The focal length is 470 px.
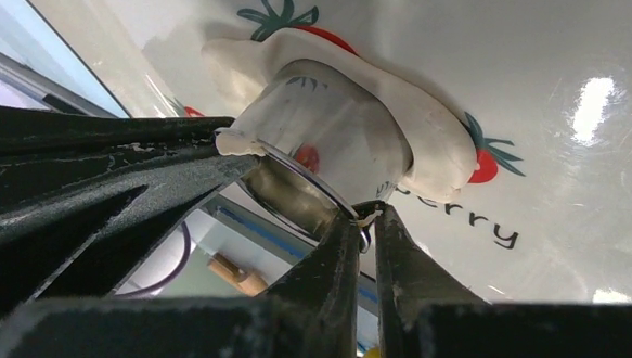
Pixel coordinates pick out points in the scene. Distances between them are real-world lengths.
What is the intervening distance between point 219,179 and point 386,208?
2.33 inches

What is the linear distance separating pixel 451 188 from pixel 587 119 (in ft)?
0.180

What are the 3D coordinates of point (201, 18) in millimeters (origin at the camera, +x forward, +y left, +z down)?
(167, 40, -56)

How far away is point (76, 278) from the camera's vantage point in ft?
0.525

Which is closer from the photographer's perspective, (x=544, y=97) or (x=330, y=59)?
(x=544, y=97)

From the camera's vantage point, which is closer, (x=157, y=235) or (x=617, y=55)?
(x=617, y=55)

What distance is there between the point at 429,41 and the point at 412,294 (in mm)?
59

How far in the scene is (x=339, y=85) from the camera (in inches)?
5.38

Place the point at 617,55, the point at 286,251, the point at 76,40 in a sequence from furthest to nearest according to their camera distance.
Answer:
the point at 286,251
the point at 76,40
the point at 617,55

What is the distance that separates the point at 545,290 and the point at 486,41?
0.122 metres

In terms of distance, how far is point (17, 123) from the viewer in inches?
5.07

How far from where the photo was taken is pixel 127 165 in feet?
0.445

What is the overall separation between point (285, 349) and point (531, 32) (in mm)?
79

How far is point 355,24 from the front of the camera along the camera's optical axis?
0.385ft

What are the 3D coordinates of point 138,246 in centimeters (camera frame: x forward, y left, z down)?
(16.3, 5.8, 2.2)

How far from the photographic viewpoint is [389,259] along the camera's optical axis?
94mm

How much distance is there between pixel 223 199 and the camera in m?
0.425

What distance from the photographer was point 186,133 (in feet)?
0.487

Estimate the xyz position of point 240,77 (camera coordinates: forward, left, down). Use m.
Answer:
(0.169, 0.027, -0.036)

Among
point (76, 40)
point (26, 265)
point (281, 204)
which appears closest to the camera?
point (26, 265)

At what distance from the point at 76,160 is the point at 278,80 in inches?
2.37

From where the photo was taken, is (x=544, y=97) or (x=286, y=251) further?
(x=286, y=251)

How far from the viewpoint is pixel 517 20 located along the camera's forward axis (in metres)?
0.085
